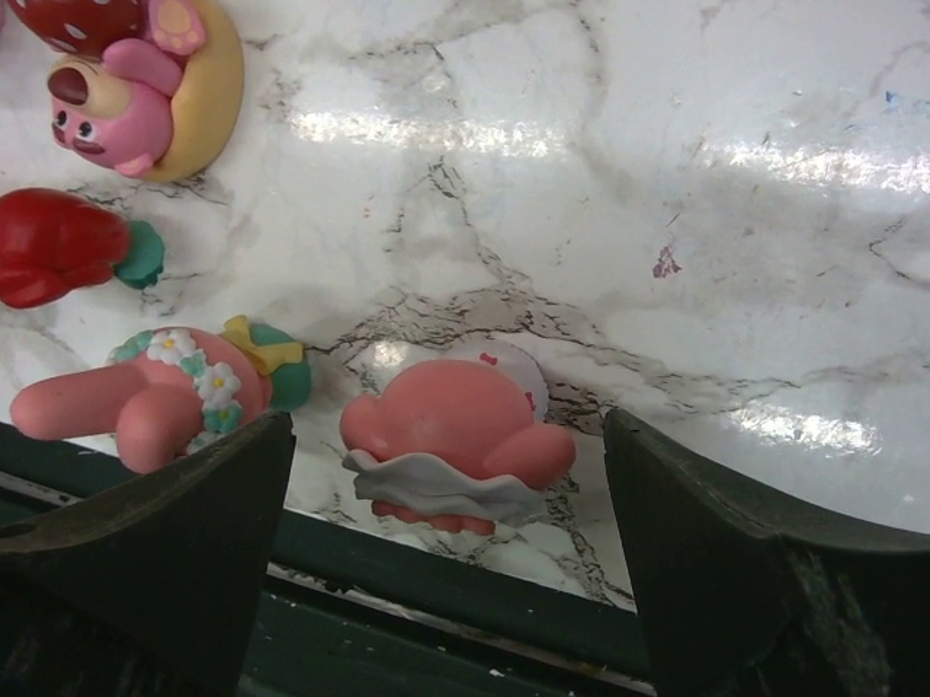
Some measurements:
The pink toy at (454, 450) lies roughly 0.024m from the fingertips.
